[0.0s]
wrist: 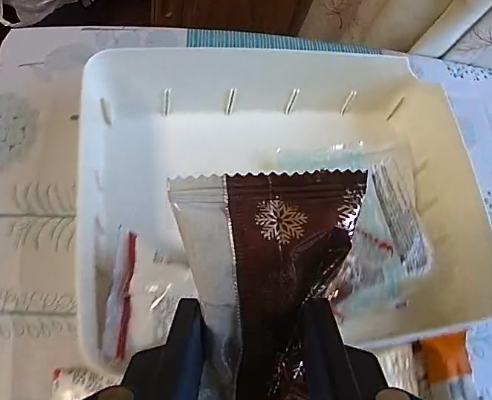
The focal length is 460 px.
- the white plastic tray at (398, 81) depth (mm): 427
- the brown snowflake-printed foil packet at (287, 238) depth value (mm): 116
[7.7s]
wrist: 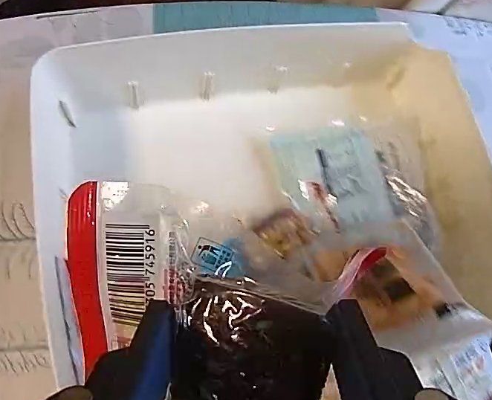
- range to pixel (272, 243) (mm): 318
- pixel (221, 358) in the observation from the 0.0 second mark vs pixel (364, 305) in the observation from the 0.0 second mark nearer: pixel (221, 358) in the observation from the 0.0 second mark
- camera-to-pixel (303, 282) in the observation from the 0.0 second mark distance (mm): 116
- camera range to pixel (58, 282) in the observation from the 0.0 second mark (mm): 348
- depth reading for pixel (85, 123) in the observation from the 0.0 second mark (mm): 318
